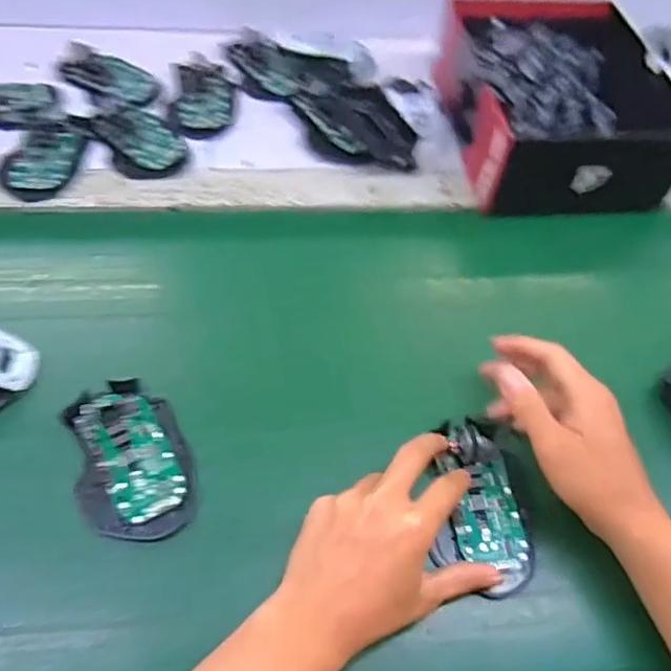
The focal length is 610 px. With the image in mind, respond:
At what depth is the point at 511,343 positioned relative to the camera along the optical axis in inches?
16.87

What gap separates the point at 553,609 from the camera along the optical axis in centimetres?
38.2

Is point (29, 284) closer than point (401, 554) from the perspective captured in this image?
No

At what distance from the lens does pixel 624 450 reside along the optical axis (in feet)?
1.232

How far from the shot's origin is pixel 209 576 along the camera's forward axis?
556 millimetres

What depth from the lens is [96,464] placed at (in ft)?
1.327

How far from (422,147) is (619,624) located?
442mm

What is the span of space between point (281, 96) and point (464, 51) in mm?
199

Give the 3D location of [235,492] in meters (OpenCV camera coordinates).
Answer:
(-0.099, 0.155, 0.599)

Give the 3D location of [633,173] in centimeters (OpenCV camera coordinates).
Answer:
(27.9, -15.1, 57.0)

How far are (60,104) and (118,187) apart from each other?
137 mm

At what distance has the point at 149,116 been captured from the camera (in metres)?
0.612

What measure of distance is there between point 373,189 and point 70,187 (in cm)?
27.9

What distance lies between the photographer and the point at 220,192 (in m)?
0.577

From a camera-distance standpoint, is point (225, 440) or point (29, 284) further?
point (225, 440)

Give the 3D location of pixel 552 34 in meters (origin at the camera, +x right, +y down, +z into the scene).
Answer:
(0.236, -0.329, 0.669)

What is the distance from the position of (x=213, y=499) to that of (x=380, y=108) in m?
0.419

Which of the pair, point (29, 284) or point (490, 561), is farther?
point (29, 284)

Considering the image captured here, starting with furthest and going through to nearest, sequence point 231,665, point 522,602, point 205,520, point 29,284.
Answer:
point 205,520 > point 29,284 > point 522,602 > point 231,665

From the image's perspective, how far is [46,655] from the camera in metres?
0.350

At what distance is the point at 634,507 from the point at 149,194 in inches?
18.38

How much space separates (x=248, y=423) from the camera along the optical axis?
2.026ft

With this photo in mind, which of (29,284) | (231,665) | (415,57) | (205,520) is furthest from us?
(415,57)
